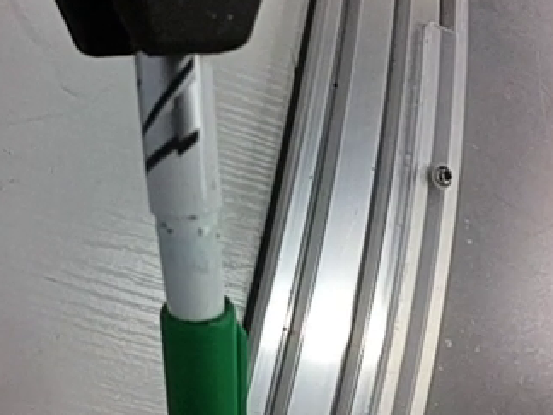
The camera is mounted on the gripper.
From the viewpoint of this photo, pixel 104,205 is 22.5 centimeters away.
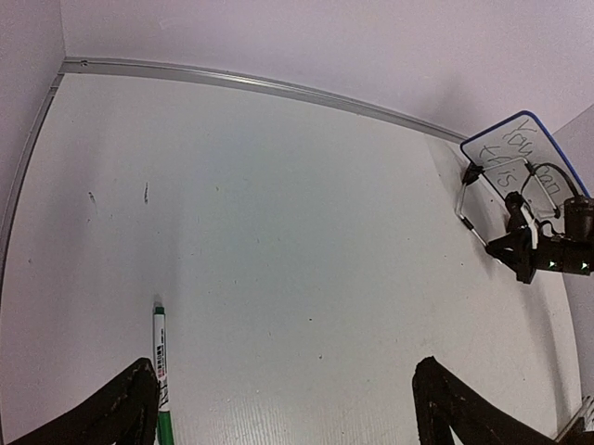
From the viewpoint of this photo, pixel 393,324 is 37.3 centimeters away.
